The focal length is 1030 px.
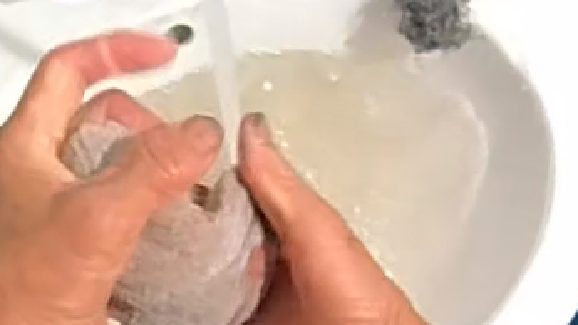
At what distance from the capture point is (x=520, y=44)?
66.9cm

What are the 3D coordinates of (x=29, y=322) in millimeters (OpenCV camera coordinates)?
(-87, 54, 349)

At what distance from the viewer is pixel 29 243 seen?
1.158ft

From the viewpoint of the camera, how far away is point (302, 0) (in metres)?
0.70

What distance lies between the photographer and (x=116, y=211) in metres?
0.35

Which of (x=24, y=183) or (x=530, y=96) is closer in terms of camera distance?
(x=24, y=183)

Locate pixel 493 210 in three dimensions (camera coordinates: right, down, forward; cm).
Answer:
(13.4, 3.1, 67.4)

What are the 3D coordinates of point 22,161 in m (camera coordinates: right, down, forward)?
(-0.095, 0.000, 0.369)

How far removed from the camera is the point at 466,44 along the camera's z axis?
2.254ft

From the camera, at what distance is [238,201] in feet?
1.40

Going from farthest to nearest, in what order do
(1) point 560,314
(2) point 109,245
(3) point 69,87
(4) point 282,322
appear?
(1) point 560,314
(4) point 282,322
(3) point 69,87
(2) point 109,245

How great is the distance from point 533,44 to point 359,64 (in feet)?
0.39

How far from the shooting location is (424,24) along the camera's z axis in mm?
650

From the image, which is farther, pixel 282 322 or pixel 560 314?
pixel 560 314

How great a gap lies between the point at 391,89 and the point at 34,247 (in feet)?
1.32

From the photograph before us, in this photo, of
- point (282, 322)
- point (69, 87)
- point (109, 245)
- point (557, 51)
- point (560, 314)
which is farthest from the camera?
point (557, 51)

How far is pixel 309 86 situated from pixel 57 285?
1.292 ft

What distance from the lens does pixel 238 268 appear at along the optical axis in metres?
0.41

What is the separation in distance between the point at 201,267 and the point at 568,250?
0.963ft

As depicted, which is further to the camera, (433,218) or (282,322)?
(433,218)

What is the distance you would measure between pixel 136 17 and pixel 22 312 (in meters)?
0.34

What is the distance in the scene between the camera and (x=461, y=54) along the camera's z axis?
689 millimetres

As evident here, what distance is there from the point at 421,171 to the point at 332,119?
0.07 m
